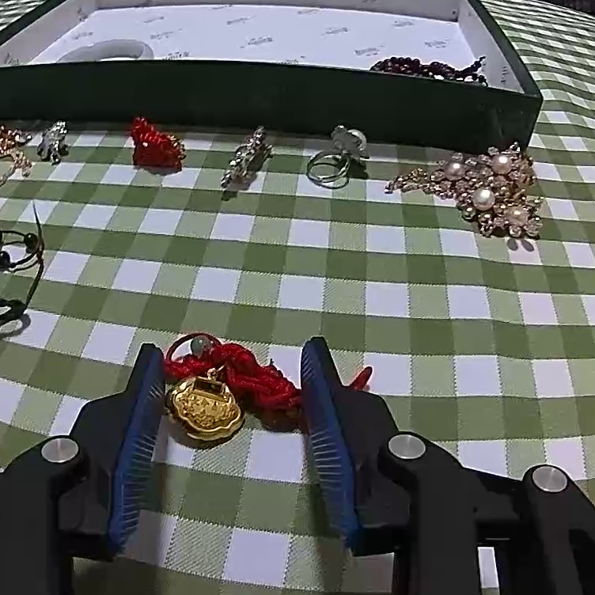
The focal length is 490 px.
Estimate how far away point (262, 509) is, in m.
0.110
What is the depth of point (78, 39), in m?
0.355
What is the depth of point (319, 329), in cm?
15.0
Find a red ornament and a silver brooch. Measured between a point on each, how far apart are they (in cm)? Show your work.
Red ornament: at (154, 147), depth ≈ 21.1 cm
Silver brooch: at (251, 154), depth ≈ 20.9 cm
Gap across the image ≈ 4.3 cm
Depth gap = 21.1 − 20.9 = 0.2 cm
Distance = √(gap across the image² + depth gap²) = √(4.3² + 0.2²) = 4.3 cm
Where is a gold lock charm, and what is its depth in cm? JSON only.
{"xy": [202, 404], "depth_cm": 12.5}
